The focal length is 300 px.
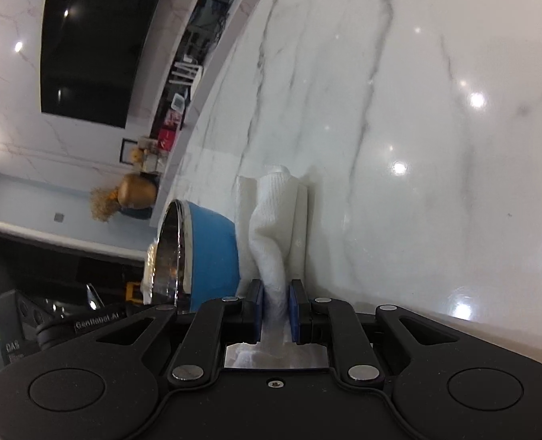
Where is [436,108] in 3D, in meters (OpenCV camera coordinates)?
(0.086, -0.058, 0.131)

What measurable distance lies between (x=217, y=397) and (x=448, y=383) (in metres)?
0.047

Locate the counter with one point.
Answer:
(438, 146)

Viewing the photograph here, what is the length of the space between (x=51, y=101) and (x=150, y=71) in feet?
2.563

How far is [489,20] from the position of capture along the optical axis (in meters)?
0.097

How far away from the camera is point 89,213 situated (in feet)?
8.289

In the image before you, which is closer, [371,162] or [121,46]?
[371,162]

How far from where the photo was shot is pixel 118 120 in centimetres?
178.3

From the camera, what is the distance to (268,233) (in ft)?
0.482

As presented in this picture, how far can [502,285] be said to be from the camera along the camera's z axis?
9.1 centimetres

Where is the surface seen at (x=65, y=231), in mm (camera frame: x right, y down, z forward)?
(-1995, 114, 2402)

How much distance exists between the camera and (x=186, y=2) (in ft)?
4.049

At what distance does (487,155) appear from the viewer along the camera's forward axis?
0.104m

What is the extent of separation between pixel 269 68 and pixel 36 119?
235.8 cm

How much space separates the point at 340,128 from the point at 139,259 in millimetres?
2745

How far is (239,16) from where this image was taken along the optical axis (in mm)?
1148

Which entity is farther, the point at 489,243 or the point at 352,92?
the point at 352,92

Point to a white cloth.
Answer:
(274, 234)

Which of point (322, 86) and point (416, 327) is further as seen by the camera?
point (322, 86)

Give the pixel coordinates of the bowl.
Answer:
(202, 254)
